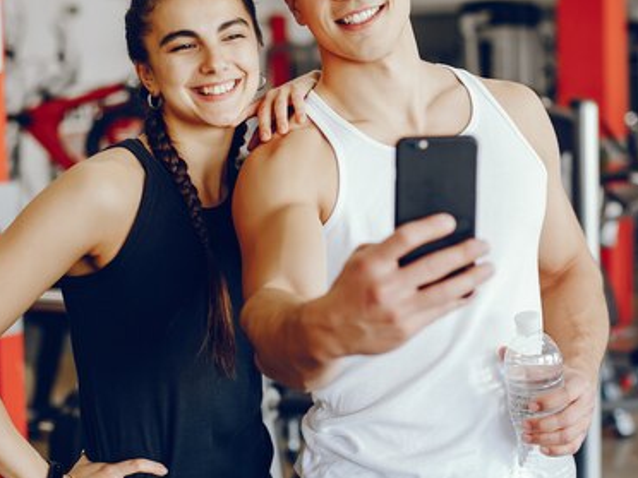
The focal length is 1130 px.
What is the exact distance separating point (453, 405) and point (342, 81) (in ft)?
1.30

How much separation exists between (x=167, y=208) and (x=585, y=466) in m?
2.99

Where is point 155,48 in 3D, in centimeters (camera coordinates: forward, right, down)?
(160, -23, -27)

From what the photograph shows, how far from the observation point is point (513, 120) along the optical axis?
1350 millimetres

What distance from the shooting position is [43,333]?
4.89m

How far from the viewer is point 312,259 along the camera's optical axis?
44.5 inches

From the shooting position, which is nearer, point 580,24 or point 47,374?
point 47,374

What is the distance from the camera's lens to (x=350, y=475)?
1.30m

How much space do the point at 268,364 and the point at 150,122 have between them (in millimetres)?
666

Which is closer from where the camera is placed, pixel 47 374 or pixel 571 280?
pixel 571 280

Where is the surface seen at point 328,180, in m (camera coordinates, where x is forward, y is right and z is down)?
(1.23, 0.01, -0.06)

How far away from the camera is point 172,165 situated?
5.13 feet

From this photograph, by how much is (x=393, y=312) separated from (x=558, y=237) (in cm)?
56

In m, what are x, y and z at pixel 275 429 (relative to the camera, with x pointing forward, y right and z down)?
(3.78, -0.15, 0.63)

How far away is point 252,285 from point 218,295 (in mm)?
386

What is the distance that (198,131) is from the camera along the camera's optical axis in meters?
1.62

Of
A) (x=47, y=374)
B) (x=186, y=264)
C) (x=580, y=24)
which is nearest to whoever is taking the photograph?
(x=186, y=264)

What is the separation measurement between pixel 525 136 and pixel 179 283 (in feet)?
1.67

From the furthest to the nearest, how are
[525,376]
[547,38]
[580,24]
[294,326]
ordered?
[547,38] → [580,24] → [525,376] → [294,326]

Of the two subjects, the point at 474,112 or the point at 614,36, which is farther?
the point at 614,36

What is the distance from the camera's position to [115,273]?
1516 millimetres

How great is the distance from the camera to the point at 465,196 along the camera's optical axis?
39.1 inches

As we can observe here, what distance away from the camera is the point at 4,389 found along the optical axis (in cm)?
349
